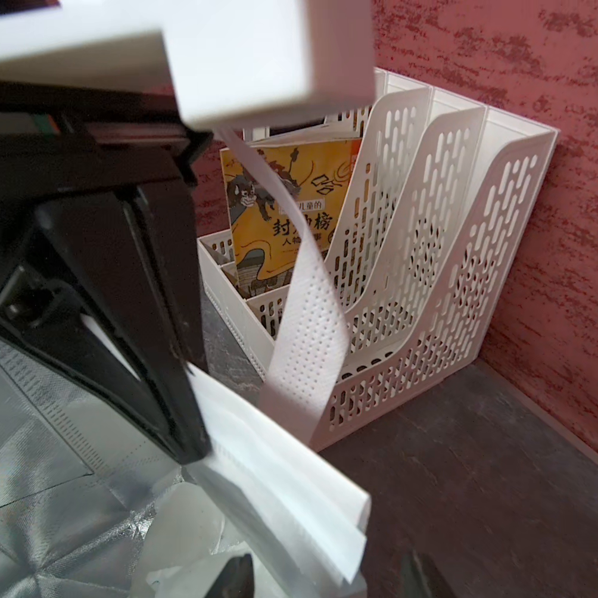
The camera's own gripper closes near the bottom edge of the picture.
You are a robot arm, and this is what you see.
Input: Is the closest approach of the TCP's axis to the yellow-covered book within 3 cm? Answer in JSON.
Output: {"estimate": false}
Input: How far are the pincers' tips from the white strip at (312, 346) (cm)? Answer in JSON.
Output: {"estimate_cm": 6.5}
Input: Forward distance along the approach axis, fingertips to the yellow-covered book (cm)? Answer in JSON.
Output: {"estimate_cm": 42.2}
